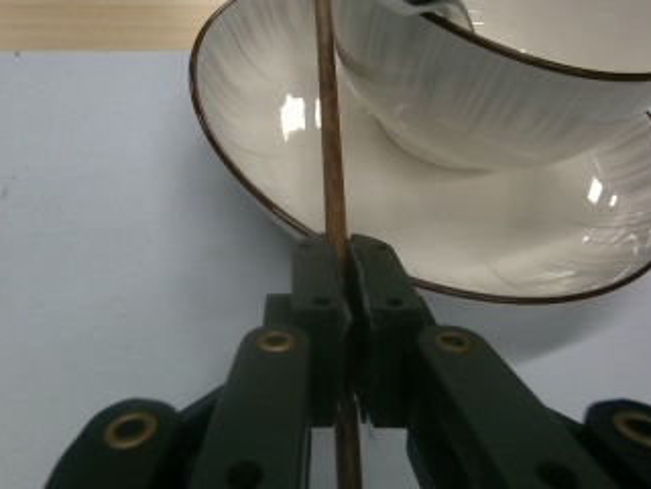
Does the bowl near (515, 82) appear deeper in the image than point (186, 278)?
No
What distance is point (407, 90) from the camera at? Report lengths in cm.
Around 13.0 centimeters
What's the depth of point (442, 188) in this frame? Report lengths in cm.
Around 17.1 centimeters
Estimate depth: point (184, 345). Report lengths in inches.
Around 4.9 inches
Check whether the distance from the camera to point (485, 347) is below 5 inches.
Yes
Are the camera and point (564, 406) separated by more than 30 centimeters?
No
